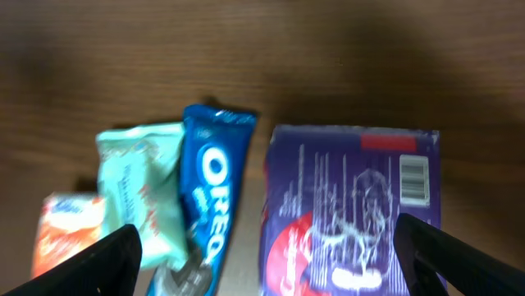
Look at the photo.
The left-right offset of the purple packet @ 353,176 with respect to the end effector is 6.1 cm to the right.
From the fingertips, the distance to the barcode comes to 12.6 cm.
The axial distance from the jaws to the purple packet @ 353,176 is 8.1 cm.
Compared with the jaws, the blue packet @ 219,128 is off to the left.
The lateral move that lines the hand up with the teal packet @ 139,150 is 10.0 cm to the left.
The approach-axis offset between the TCP and the blue packet @ 219,128 is 13.5 cm.
